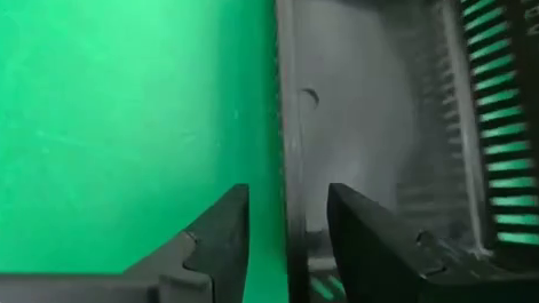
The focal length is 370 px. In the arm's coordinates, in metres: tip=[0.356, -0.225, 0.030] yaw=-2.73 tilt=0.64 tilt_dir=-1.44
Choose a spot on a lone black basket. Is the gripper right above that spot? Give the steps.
Lone black basket: pixel (377, 98)
Going straight down, the gripper lands at: (263, 202)
Error right in the picture ≈ 0.048 m
Error up in the picture ≈ 0.043 m
Picture right, in the arm's axes = (cos(yaw), sin(yaw)) = (cos(-2.73), sin(-2.73)) = (-0.916, -0.400)
Picture up, in the arm's axes = (-sin(yaw), cos(yaw)) = (0.400, -0.916)
Move = error right × picture right + error up × picture up = 0.048 × (-0.916, -0.400) + 0.043 × (0.400, -0.916) = (-0.027, -0.059) m
Goal = tip + move = (0.356, -0.225) + (-0.027, -0.059) = (0.329, -0.284) m
Distance to move = √((-0.027)² + (-0.059)²) = 0.065 m
Lined up (within 0.02 m)? 0.065 ≥ 0.02, so no
